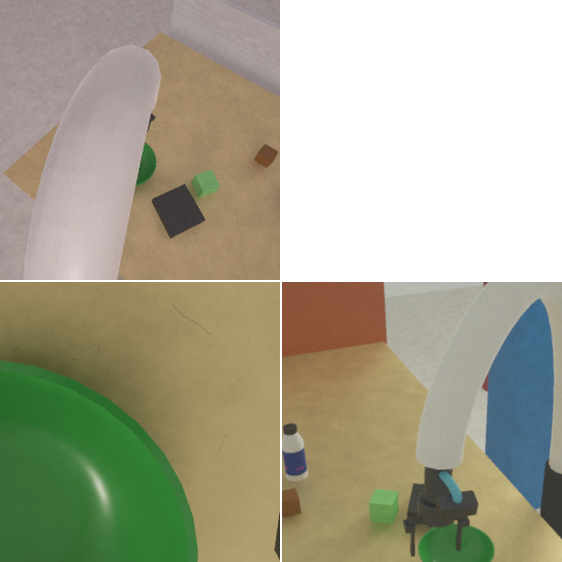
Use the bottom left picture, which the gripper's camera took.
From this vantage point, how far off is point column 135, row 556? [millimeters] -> Roughly 209 millimeters.
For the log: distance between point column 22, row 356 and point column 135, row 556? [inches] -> Close to 3.3 inches.
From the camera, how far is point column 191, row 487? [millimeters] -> Approximately 223 millimeters.
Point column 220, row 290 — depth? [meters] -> 0.203 meters or so.
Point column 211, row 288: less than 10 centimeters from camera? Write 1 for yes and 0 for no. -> 0
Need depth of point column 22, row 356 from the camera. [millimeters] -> Depth: 202 millimeters.
